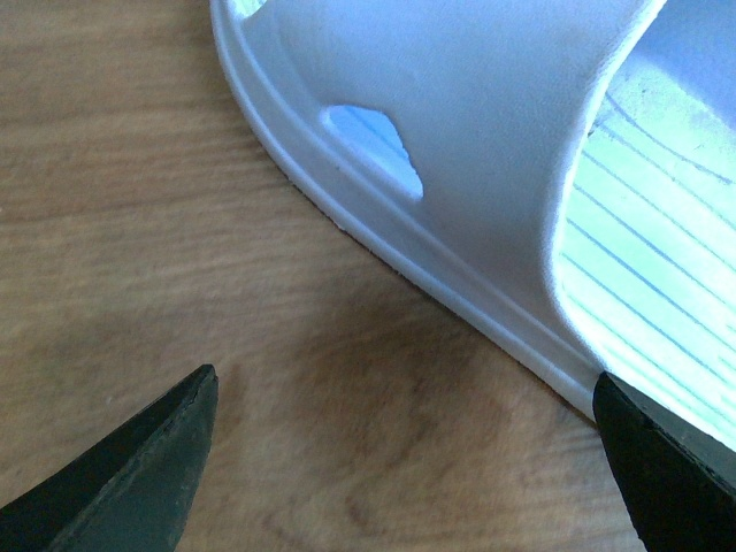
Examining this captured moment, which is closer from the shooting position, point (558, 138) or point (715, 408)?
point (558, 138)

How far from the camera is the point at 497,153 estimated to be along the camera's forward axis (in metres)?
0.08

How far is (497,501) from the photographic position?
12.1 centimetres

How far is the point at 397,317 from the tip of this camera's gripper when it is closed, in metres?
0.03

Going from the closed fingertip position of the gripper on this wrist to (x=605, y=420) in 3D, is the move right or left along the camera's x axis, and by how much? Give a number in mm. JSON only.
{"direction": "right", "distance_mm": 42}

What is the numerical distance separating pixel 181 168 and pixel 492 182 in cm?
9.4

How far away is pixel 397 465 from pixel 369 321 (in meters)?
0.04

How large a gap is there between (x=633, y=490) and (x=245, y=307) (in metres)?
0.10

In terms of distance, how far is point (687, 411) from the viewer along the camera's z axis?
4.84 inches

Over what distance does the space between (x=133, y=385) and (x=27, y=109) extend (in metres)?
0.09

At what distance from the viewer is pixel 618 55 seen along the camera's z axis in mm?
65

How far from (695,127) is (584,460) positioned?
110 millimetres

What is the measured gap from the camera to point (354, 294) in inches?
5.12

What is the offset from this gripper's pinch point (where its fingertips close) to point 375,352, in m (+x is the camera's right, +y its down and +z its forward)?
(-0.006, -0.003, 0.027)

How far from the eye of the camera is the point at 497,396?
12.8 cm

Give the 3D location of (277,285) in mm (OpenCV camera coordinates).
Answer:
(-25, 1, 128)

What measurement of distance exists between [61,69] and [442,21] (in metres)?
0.12

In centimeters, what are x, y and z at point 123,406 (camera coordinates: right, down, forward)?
(-6.3, 3.2, 11.6)

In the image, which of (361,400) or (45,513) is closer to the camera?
(45,513)

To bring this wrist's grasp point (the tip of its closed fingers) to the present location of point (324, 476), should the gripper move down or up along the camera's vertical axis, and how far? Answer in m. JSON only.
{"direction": "down", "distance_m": 0.028}

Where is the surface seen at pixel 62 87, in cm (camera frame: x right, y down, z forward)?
(-9.1, -5.8, 13.5)

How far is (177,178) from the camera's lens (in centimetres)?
13.2

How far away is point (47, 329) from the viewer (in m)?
0.12

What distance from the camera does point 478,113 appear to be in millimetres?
77

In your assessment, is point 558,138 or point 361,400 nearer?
point 558,138
